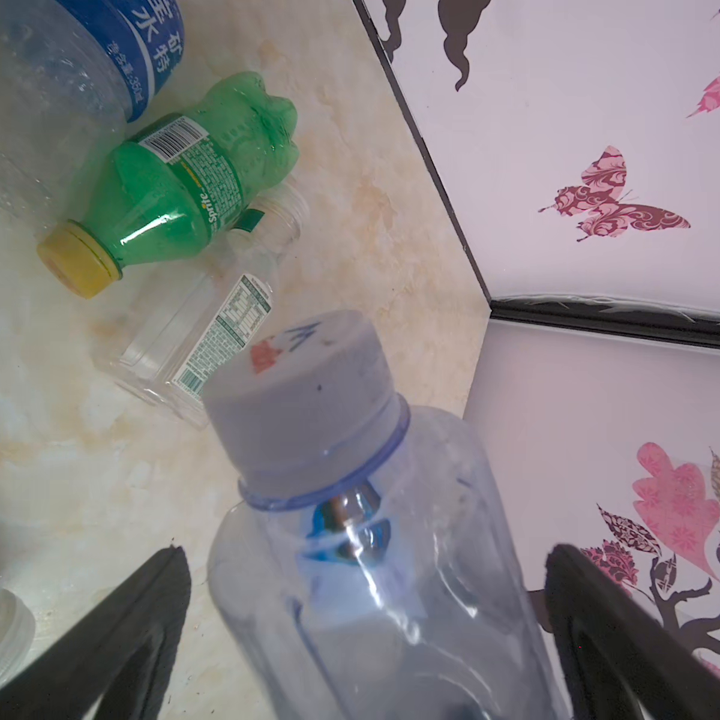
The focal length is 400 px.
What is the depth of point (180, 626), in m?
0.094
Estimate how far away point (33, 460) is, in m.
0.215
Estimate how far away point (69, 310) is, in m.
0.219
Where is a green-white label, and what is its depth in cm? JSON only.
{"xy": [246, 306], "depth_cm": 24.3}
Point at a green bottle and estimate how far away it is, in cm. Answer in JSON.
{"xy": [183, 176], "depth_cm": 20.0}
